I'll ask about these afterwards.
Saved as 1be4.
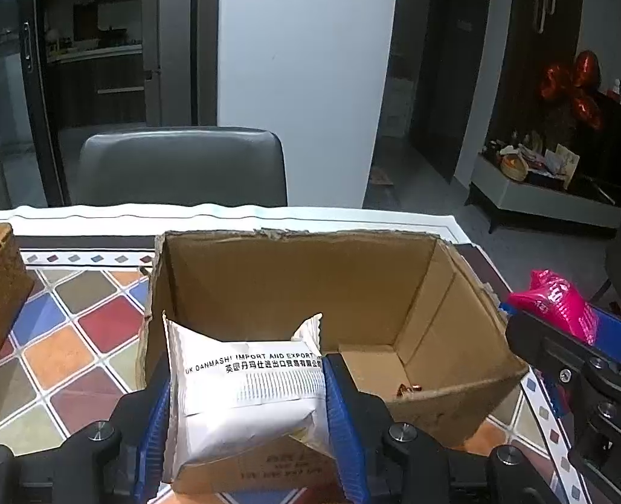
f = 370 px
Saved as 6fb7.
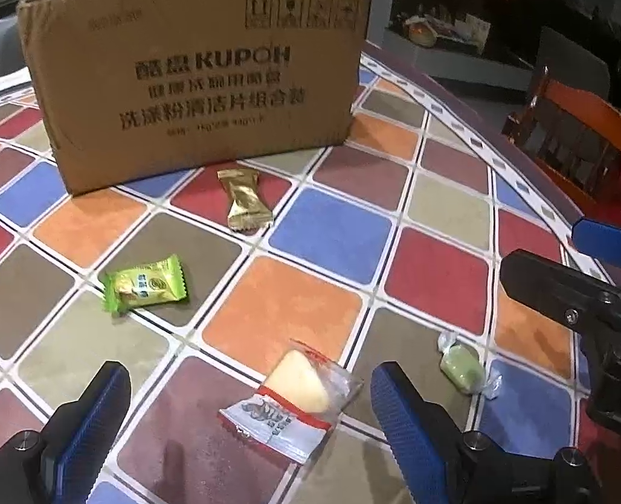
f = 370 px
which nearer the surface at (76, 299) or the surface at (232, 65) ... The surface at (76, 299)
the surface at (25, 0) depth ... 0.133 metres
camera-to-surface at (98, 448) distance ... 0.075 metres
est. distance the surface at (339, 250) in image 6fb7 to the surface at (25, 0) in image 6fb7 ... 0.256 metres
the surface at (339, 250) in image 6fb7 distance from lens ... 0.231 metres
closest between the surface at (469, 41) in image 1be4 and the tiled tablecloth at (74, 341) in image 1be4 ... The tiled tablecloth at (74, 341) in image 1be4
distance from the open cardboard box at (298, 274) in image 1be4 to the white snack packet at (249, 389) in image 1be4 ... 0.208 metres
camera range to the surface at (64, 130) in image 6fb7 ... 0.193 metres
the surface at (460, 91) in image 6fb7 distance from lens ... 2.424 metres
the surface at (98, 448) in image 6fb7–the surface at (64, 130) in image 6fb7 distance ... 0.205 metres
